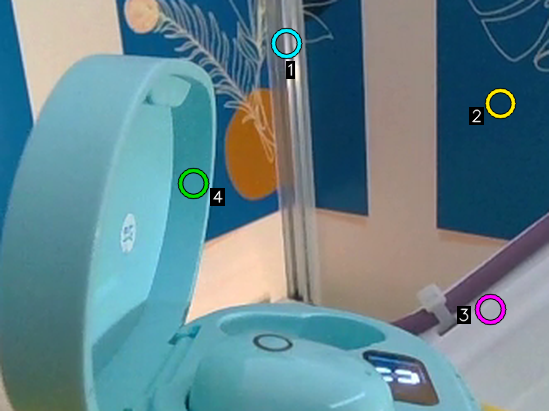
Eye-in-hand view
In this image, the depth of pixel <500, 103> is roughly 782mm.
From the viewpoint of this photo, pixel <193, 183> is 100mm away.
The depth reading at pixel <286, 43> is 938mm.
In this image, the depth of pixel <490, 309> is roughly 224mm.
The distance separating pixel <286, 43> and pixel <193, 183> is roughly 869mm.
